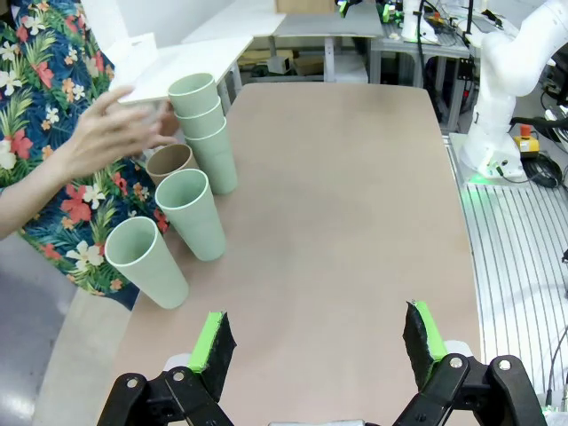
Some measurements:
From the viewpoint of this photo, point (209,265) is 0.58 m away.
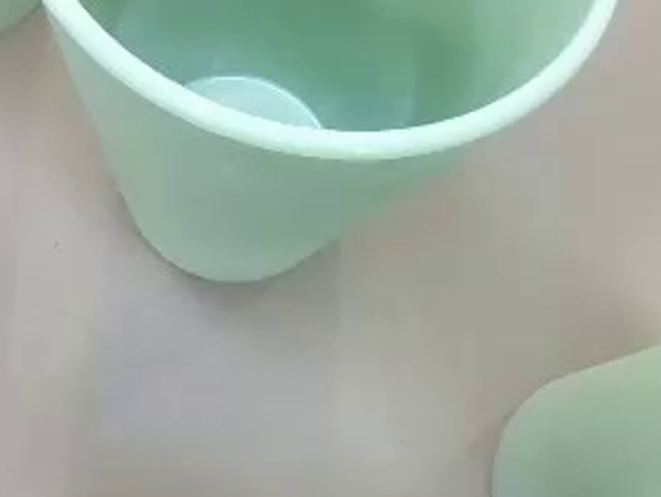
From the viewpoint of this photo, point (607,431) is 0.19 m away.
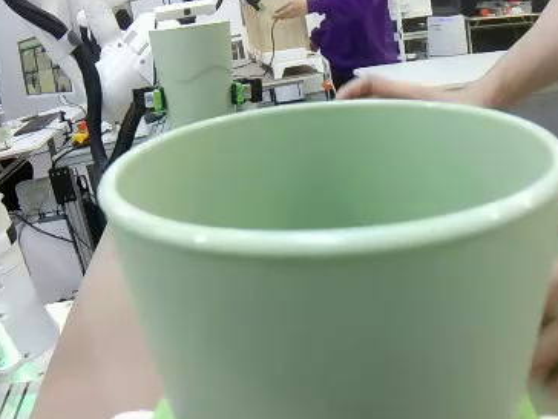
From the viewpoint of this photo, point (258,163) is 0.12 m away.
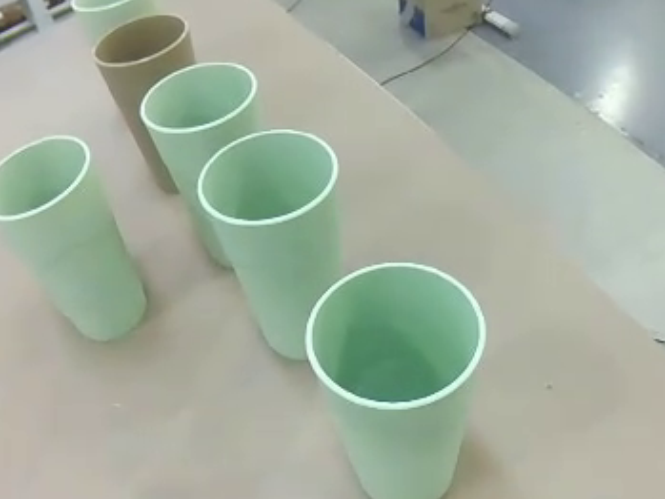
From the viewpoint of this photo, point (404,143) is 0.68 m away.
